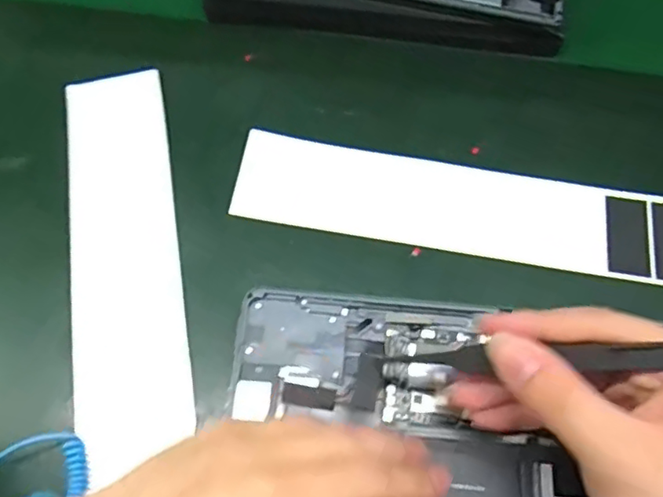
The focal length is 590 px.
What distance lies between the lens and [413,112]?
36.9cm

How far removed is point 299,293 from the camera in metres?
0.291

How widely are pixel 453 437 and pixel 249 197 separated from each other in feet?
0.563

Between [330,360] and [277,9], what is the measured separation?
0.247 m

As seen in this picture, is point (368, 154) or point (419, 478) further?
point (368, 154)

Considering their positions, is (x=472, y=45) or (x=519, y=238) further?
(x=472, y=45)

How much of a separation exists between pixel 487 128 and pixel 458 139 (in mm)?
20

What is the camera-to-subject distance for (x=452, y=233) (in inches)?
13.25

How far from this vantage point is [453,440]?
26.9 cm

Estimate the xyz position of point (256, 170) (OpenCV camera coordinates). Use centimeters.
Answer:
(-4.4, -4.6, 35.0)

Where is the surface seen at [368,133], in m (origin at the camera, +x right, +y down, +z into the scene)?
(0.023, -0.071, 0.367)

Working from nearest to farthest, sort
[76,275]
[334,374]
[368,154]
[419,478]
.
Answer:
[419,478]
[334,374]
[76,275]
[368,154]

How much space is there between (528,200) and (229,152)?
0.179 m

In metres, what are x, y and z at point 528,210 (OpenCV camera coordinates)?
(0.115, -0.022, 0.344)

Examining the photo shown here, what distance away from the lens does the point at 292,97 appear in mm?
373

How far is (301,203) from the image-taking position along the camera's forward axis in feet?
1.131

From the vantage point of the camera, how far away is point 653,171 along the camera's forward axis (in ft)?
1.175

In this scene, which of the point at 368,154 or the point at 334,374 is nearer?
the point at 334,374

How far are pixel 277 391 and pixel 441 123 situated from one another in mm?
194

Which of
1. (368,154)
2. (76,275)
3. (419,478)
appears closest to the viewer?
(419,478)

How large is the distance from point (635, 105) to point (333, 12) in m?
0.205

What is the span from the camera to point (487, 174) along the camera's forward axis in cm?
35.5

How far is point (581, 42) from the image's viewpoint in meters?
0.413
